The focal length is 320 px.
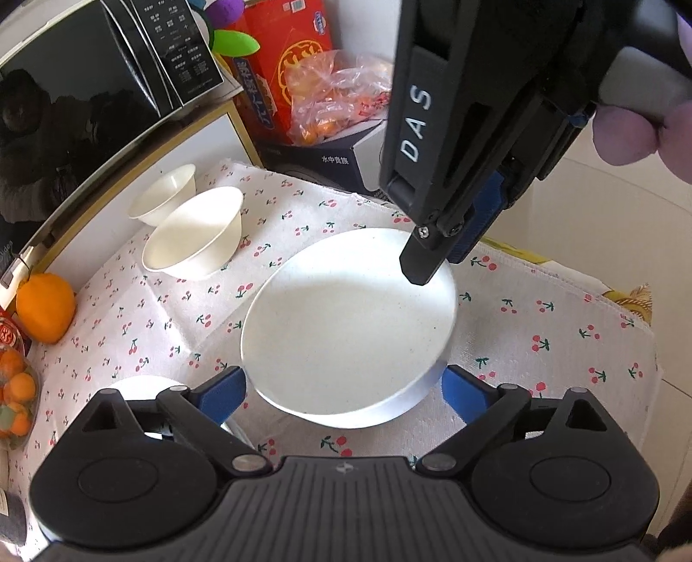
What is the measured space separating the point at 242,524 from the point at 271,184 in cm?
35.5

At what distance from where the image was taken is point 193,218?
311 millimetres

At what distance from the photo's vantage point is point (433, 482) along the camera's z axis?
5.3cm

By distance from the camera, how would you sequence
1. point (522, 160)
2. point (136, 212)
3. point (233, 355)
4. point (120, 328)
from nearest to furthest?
1. point (522, 160)
2. point (233, 355)
3. point (120, 328)
4. point (136, 212)

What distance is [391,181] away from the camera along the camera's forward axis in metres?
0.086

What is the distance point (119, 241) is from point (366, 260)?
0.429m

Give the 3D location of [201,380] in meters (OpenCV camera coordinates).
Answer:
(-0.101, 0.062, 0.209)

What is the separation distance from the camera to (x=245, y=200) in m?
0.349

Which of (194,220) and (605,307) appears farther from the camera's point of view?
(194,220)

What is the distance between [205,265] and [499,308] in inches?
9.09

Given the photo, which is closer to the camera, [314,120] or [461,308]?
[461,308]

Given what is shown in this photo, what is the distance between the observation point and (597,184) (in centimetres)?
64.8

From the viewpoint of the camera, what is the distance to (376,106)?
0.580m

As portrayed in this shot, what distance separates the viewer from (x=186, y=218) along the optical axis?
30.9 centimetres

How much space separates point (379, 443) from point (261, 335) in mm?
83

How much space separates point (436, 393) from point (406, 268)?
7.2 cm

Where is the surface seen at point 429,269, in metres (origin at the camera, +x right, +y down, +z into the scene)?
(0.035, -0.010, 0.128)

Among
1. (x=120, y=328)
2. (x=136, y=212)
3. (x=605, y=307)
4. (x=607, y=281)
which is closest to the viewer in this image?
(x=605, y=307)

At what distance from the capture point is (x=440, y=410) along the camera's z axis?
0.508ft

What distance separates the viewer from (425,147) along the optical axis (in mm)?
64

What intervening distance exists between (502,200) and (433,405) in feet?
0.350

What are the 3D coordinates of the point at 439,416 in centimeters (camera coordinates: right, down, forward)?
(5.0, 6.3, 15.3)
